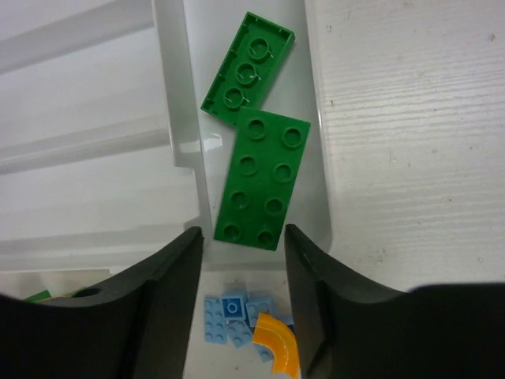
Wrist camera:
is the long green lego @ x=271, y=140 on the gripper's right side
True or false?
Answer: true
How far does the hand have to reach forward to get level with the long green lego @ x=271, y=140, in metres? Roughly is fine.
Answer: roughly 0.03 metres
